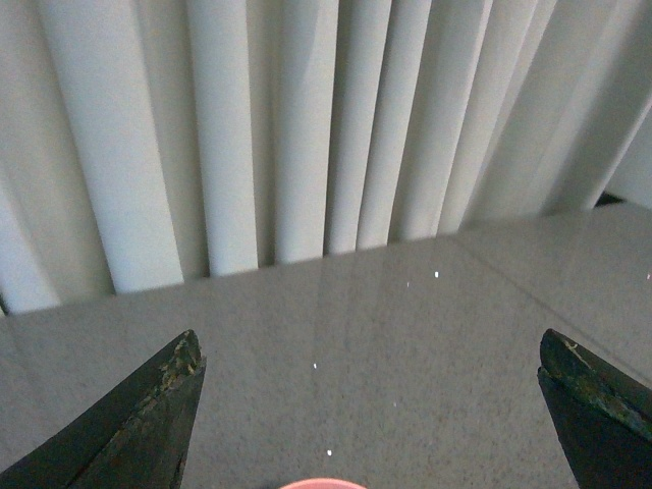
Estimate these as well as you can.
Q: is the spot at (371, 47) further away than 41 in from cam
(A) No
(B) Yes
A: (A) No
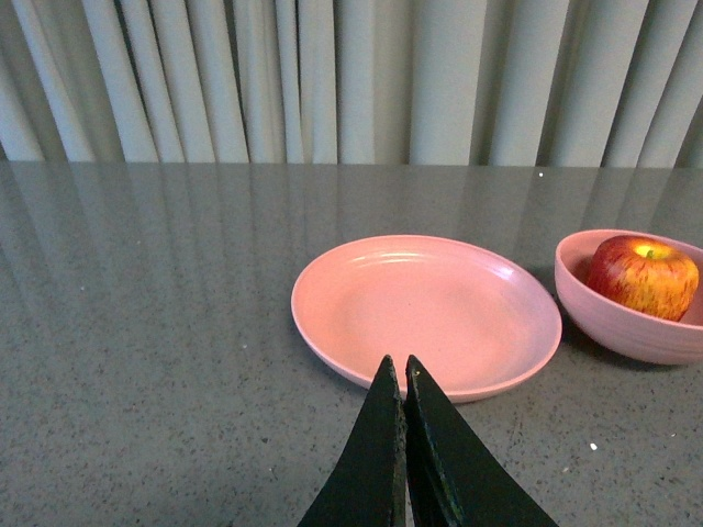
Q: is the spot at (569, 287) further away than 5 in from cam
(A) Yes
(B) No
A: (A) Yes
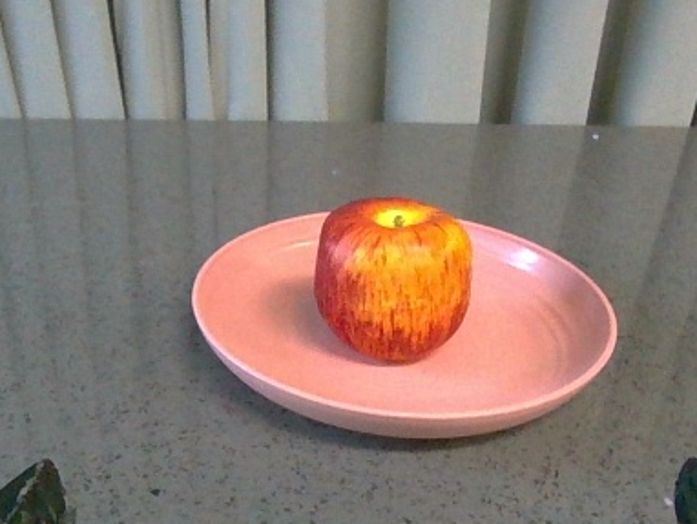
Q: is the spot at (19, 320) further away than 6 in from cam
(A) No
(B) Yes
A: (B) Yes
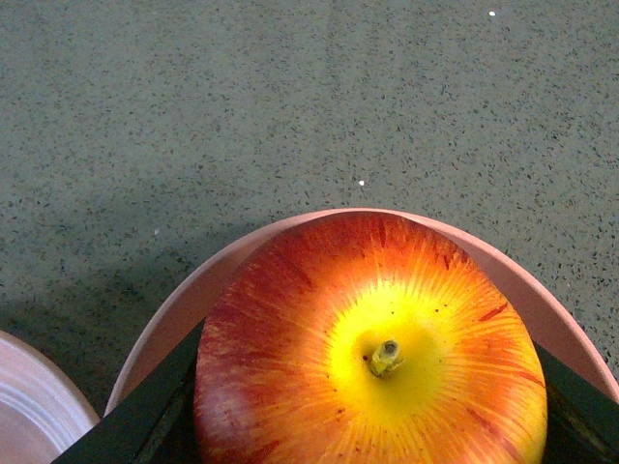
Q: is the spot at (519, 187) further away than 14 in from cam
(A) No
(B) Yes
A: (A) No
